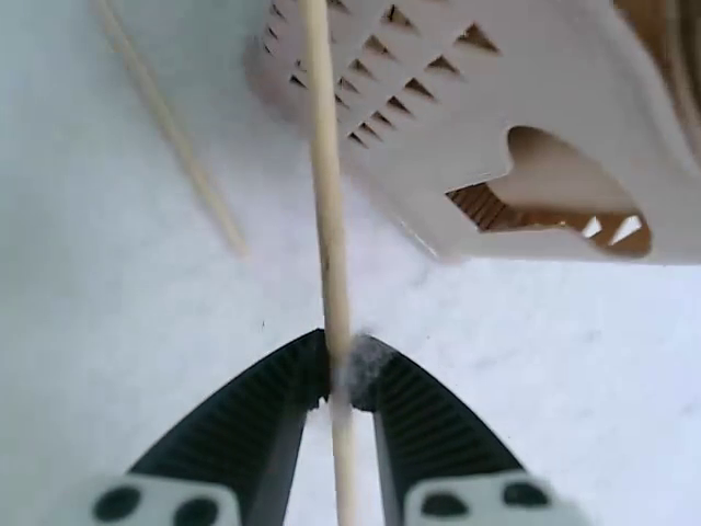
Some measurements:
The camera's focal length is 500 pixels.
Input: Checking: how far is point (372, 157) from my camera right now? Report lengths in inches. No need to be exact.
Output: Roughly 9 in from the viewpoint.
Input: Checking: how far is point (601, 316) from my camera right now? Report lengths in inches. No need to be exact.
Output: Roughly 13 in from the viewpoint.
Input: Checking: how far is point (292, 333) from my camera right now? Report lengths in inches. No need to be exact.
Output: Roughly 10 in from the viewpoint.
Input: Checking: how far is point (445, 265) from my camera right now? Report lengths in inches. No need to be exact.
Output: Roughly 12 in from the viewpoint.
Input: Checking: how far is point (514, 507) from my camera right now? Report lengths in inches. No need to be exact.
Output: Roughly 3 in from the viewpoint.
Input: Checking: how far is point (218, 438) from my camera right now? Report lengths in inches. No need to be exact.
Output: Roughly 4 in from the viewpoint.
